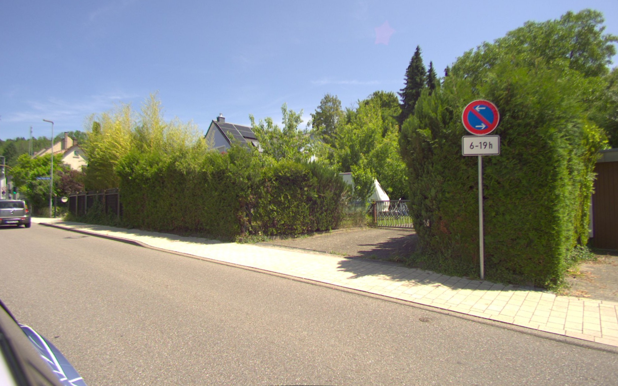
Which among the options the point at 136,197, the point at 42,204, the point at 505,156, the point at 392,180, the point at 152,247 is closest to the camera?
the point at 505,156

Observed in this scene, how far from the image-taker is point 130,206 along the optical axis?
49.9 ft

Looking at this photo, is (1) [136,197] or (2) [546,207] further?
(1) [136,197]

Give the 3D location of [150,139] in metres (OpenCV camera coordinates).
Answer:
(-8.28, -2.76, 17.34)

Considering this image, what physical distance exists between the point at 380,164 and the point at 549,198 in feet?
50.5

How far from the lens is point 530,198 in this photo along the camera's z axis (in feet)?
16.5

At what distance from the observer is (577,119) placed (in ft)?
17.7

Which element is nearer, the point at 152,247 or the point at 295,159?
the point at 152,247

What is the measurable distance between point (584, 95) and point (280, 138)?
10361 mm

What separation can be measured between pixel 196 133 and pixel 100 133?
6.27m

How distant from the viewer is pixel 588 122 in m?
5.32

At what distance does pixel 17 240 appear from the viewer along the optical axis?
12.8 metres

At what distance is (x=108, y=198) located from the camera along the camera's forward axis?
18258mm

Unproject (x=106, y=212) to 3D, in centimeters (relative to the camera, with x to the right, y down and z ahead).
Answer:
(-1138, 114, 1847)

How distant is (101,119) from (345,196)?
16.5 meters

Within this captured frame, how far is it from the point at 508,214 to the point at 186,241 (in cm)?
931

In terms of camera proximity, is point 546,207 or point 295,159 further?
point 295,159

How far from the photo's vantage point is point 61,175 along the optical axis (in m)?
28.6

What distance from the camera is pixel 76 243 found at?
1169 cm

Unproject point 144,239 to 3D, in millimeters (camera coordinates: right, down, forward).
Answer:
(-5710, 1667, 11499)

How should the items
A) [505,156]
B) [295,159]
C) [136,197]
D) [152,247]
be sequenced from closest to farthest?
[505,156]
[152,247]
[295,159]
[136,197]

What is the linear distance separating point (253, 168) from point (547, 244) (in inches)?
304

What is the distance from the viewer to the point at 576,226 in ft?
16.2
